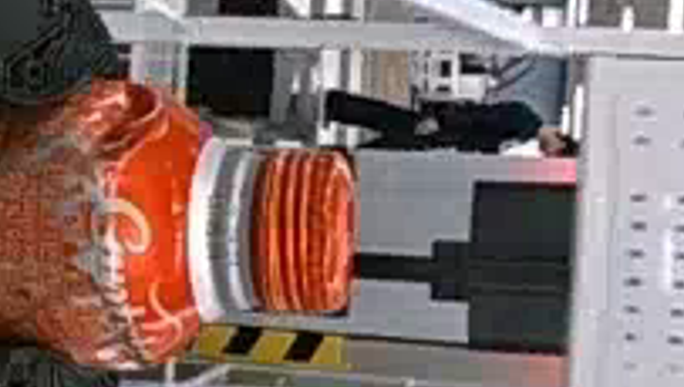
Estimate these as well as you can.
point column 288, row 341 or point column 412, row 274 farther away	Point column 288, row 341
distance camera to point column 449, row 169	1.95 m
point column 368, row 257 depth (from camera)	1.37 m
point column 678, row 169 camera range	0.40 m
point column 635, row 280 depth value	0.41 m
